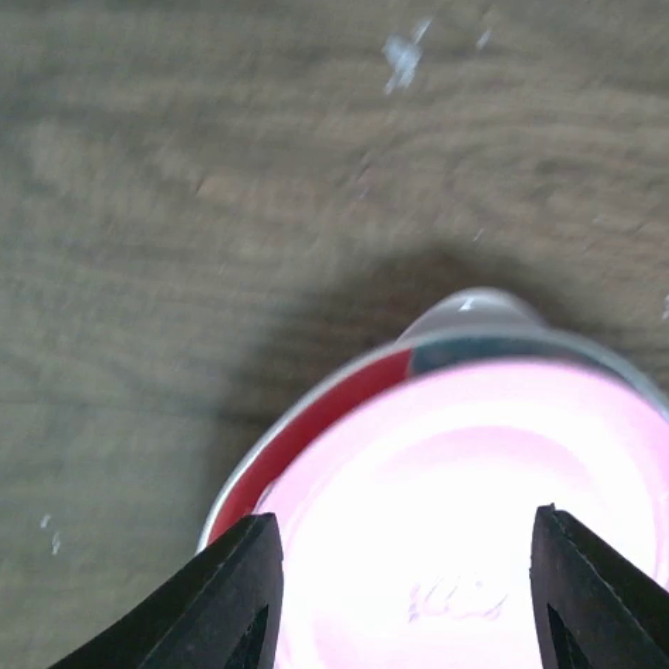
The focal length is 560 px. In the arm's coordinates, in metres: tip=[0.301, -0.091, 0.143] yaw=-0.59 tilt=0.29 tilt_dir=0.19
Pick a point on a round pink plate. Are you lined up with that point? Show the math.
Round pink plate: at (405, 510)
Where the gripper would land: (346, 381)
Offset right in the picture ≈ 0.022 m
Offset up in the picture ≈ -0.056 m
Picture right, in the arm's axes = (cos(yaw), sin(yaw)) = (cos(-0.59), sin(-0.59)) = (0.831, -0.556)
Picture up, in the arm's axes = (-sin(yaw), cos(yaw)) = (0.556, 0.831)
Move = offset right * picture right + offset up * picture up = 0.022 * (0.831, -0.556) + (-0.056) * (0.556, 0.831) = (-0.013, -0.059) m
Target = tip + move = (0.301, -0.091) + (-0.013, -0.059) = (0.288, -0.150) m
Distance to move = sqrt((-0.013)^2 + (-0.059)^2) = 0.060 m
Lined up (within 0.02 m)? 0.060 >= 0.02, so no
